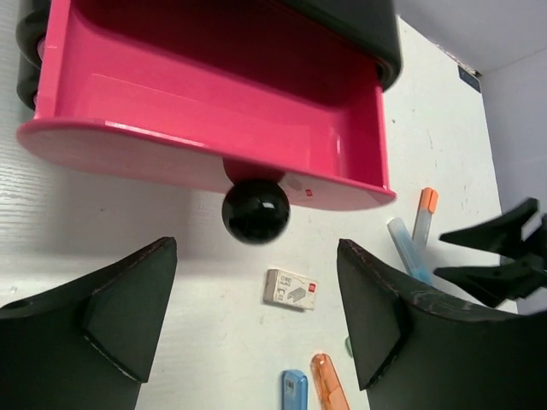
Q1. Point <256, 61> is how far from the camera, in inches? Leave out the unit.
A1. 7.4

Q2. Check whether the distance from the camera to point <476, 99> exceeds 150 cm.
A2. No.

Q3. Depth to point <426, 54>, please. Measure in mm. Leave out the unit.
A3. 640

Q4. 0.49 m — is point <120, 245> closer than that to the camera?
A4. Yes.

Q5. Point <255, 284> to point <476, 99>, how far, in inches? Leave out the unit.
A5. 28.8

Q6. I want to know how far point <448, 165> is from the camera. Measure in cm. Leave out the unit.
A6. 61.1

